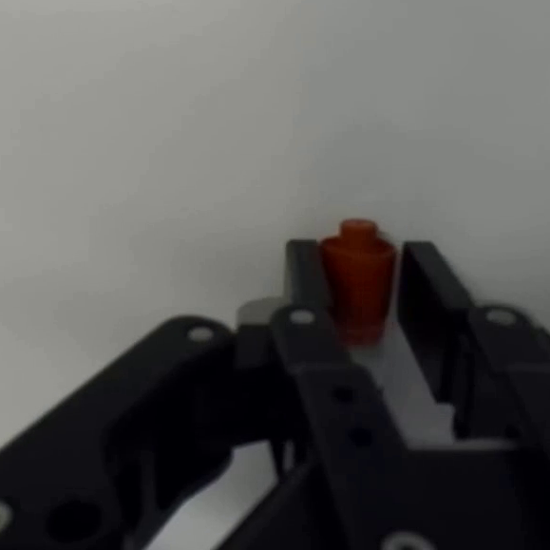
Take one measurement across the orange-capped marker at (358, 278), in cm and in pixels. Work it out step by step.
Physical span ≈ 3.0 cm
Edge pixels: (358, 219), (358, 344)
Span in pixels = 344 - 219 = 125 px
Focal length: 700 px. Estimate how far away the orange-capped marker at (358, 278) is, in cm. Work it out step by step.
Depth = focal length × physical span / span in pixels = 700 × 3.0 / 125 = 16.8 cm
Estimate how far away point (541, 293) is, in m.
0.17
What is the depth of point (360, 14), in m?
0.16
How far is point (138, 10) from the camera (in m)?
0.16
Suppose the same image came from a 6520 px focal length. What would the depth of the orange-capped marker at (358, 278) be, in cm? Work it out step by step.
Depth = focal length × physical span / span in pixels = 6520 × 3.0 / 125 = 156.5 cm
